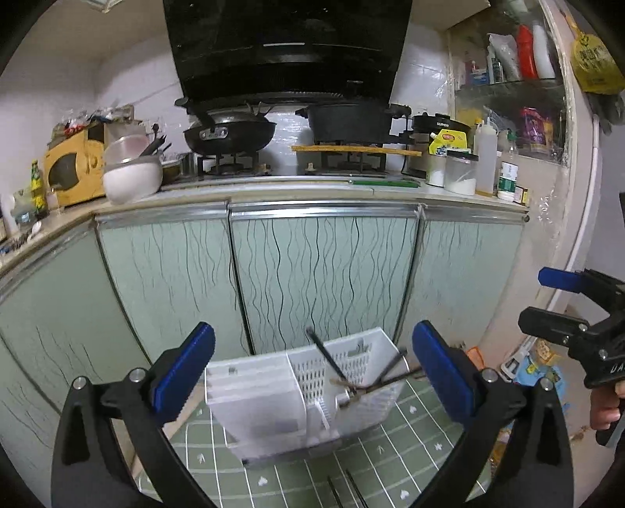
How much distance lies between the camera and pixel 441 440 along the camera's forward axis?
0.936 feet

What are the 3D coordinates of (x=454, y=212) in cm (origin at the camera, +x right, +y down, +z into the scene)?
(35.9, -11.7, 52.0)

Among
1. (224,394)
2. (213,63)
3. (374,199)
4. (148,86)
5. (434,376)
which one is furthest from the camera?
(148,86)

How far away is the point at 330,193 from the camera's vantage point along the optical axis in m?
0.51

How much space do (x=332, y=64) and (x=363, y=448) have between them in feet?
3.71

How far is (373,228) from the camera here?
544 millimetres

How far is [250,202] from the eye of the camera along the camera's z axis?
51.1 cm

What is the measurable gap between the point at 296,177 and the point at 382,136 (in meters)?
0.34

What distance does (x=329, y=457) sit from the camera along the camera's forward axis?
0.28 m

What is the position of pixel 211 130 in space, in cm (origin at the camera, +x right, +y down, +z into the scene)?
(-28.4, -36.3, 56.9)

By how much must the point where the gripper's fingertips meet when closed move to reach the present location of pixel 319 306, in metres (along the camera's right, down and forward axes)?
(0.020, 0.093, 0.503)

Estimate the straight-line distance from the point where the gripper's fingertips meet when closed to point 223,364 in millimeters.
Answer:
186

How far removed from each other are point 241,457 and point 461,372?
33.0 cm

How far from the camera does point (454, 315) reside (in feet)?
2.20

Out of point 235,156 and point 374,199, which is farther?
point 235,156

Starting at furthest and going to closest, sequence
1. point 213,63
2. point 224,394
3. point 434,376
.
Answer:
point 213,63 → point 224,394 → point 434,376

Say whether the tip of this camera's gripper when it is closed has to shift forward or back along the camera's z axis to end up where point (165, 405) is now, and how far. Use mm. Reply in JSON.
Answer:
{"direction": "back", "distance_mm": 72}

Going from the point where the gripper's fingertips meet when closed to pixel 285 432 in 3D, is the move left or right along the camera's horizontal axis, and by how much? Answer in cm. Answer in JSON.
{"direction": "left", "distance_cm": 3.5}

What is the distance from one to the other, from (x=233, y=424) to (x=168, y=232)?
0.47m

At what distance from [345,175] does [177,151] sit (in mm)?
838

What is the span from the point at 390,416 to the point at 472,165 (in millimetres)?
662

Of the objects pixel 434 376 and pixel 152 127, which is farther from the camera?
pixel 152 127

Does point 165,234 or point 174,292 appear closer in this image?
point 165,234

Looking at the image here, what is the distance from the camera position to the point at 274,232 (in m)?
0.54

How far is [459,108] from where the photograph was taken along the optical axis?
2.713 feet

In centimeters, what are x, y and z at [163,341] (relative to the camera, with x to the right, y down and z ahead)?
(-51.5, 28.7, 68.0)

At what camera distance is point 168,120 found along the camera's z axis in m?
0.86
